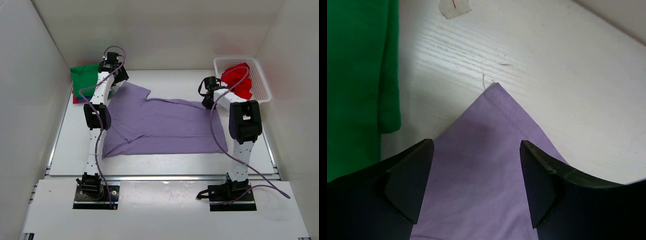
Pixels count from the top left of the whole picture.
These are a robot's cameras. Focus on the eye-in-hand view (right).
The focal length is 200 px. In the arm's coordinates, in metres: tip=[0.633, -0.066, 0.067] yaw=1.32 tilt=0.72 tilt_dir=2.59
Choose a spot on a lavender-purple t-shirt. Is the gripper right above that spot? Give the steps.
Lavender-purple t-shirt: at (491, 120)
Going straight down, the gripper lands at: (465, 128)
Error right in the picture ≈ 0.027 m
Error up in the picture ≈ 0.007 m
Picture right, in the arm's axes = (cos(yaw), sin(yaw)) = (cos(1.32), sin(1.32)) = (0.248, 0.969)
Picture up, in the arm's axes = (-sin(yaw), cos(yaw)) = (-0.969, 0.248)
Move = error right * picture right + error up * picture up = 0.027 * (0.248, 0.969) + 0.007 * (-0.969, 0.248) = (0.000, 0.028) m
Target = tip + move = (0.633, -0.066) + (0.000, 0.028) = (0.633, -0.038) m
Distance to move = sqrt(0.000^2 + 0.028^2) = 0.028 m
Lined up (within 0.02 m)? 0.028 >= 0.02, so no
